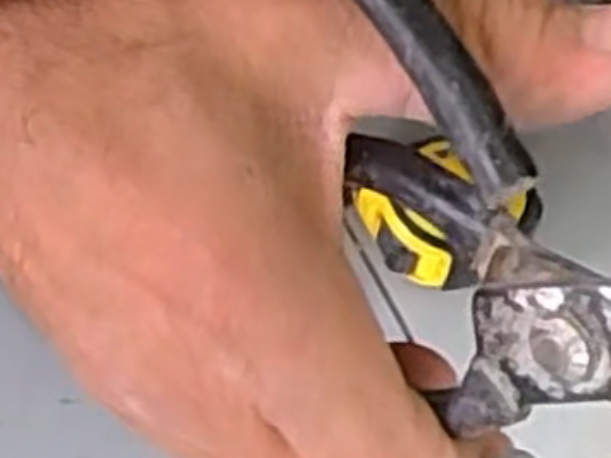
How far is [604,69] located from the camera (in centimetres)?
20.0

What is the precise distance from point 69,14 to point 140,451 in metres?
0.270

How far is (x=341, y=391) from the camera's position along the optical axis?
20.2 centimetres

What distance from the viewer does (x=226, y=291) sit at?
0.650 feet

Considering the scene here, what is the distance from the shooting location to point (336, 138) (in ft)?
0.692

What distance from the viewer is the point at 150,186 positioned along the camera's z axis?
0.205 m

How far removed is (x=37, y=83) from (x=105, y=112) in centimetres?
1.5

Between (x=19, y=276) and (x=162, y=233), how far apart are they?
0.138 feet

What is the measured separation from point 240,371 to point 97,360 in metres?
0.037

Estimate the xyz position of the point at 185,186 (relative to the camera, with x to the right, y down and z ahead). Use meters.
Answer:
(-0.021, -0.007, 0.203)

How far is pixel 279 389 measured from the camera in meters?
0.201

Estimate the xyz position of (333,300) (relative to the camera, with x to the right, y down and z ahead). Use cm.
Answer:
(0.4, 1.2, 20.3)

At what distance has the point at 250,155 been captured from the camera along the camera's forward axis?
0.663 feet

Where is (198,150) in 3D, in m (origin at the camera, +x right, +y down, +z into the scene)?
(-0.019, -0.014, 0.203)

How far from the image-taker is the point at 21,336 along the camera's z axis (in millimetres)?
472

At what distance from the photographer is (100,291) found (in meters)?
0.213
